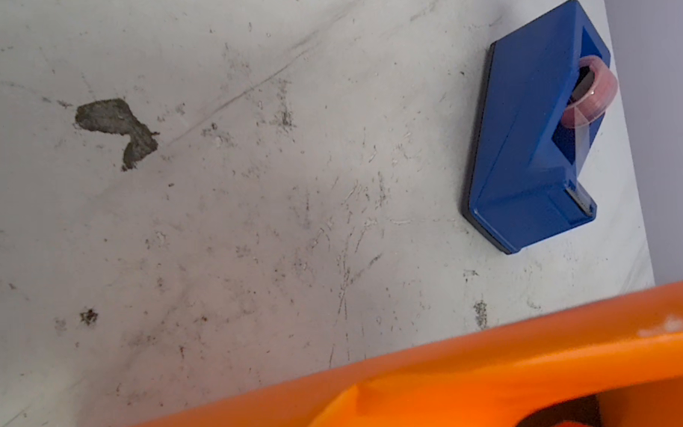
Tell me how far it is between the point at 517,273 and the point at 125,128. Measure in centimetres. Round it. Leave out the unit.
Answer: 30
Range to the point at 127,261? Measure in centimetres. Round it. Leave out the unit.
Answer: 20
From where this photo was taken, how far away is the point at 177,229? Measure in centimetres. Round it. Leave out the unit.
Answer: 21
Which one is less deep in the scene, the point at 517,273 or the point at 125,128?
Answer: point at 125,128
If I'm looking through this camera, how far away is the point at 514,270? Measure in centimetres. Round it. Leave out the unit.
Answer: 39
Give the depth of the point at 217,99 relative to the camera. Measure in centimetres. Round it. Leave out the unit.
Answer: 24
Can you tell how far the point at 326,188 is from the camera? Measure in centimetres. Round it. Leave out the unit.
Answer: 28
